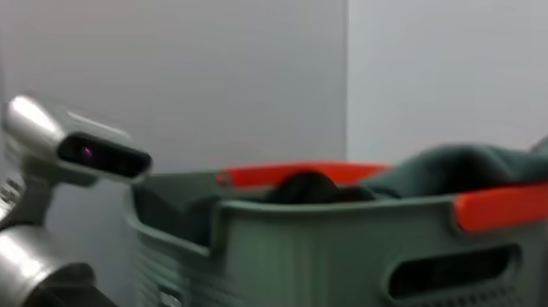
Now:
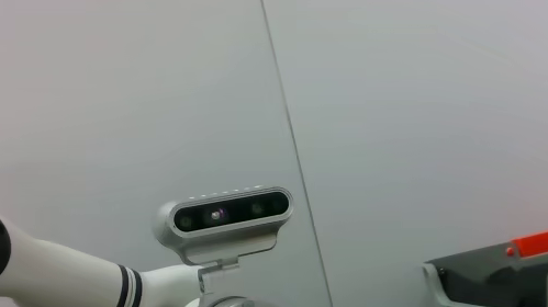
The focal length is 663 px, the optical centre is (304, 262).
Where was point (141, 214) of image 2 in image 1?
out of view
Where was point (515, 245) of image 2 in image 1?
[229, 174]
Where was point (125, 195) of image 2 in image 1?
out of view
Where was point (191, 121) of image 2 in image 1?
out of view
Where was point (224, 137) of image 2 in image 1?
out of view
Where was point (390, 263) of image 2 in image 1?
hidden
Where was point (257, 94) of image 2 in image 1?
out of view
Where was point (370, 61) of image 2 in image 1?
out of view
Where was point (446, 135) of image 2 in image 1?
[175, 42]
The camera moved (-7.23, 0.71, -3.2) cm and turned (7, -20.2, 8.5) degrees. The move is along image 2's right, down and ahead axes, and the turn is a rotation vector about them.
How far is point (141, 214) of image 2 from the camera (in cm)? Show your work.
In image 1: out of view, so can't triangulate
Depth ~ 74.0 cm
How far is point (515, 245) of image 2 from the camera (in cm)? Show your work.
In image 1: (229, 174)
Lens distortion: small
Corrected for the turn = (229, 174) rotated by (-7, 20.2, -8.5) degrees = (459, 250)
Shift in x = 459 - 515 = -56 px
Pixels from centre = 459 - 304 = 155 px
Depth = (focal length * move right - pixels from centre * move ahead) / shift = (663 * (-7.23) - 155 * (-3.2)) / (-56) = (-4793.49 - (-496)) / (-56) = -4297.49 / (-56) = 76.7 cm
